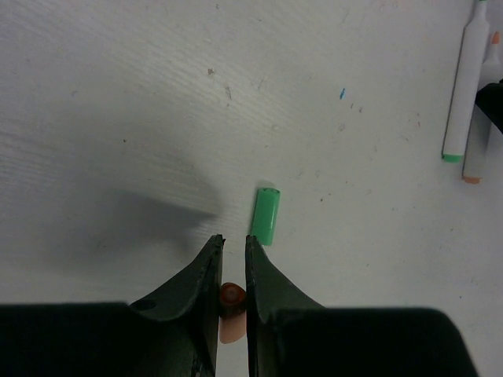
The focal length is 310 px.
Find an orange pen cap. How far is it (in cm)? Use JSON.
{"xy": [231, 298], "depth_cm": 11.3}
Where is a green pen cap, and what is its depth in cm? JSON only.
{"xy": [266, 214], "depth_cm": 16.7}
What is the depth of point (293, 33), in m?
0.15
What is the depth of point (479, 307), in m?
0.36
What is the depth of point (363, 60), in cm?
17.0
